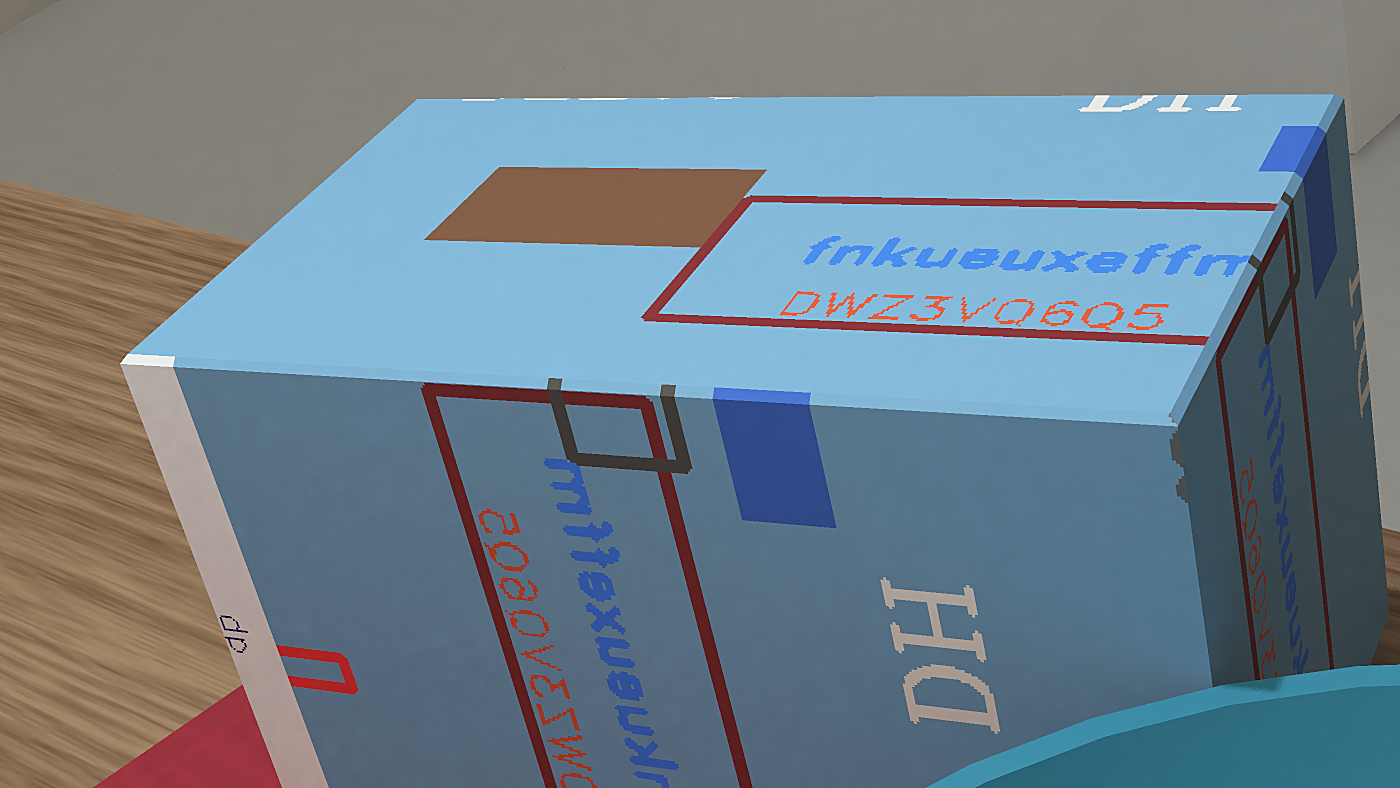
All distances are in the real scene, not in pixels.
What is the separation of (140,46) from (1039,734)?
10.117 feet

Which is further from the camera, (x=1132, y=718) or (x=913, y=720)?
(x=913, y=720)

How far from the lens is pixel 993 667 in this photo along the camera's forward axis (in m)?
0.234

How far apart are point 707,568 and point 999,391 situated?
3.9cm

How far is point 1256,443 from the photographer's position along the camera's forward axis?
9.16 inches

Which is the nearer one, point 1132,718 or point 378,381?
point 1132,718

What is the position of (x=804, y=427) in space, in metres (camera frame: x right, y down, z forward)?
(0.010, 0.003, 0.227)

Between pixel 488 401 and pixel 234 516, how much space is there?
4.2 centimetres

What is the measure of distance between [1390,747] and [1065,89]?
2296 millimetres

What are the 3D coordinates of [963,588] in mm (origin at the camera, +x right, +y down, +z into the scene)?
(25, 18, 230)

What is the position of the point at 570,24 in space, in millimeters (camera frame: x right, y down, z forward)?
(-155, -441, 2921)

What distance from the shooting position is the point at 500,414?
24.3cm

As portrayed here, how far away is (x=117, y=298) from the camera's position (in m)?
0.452

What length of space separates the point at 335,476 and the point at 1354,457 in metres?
0.111

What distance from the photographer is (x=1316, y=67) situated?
7.185 feet

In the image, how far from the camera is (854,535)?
232 millimetres

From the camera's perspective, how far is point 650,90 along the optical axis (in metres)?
2.695

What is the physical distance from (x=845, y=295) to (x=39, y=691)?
157mm

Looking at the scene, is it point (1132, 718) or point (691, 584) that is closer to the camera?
point (1132, 718)

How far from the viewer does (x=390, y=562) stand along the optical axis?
263 mm

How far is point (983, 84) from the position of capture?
2.521 meters
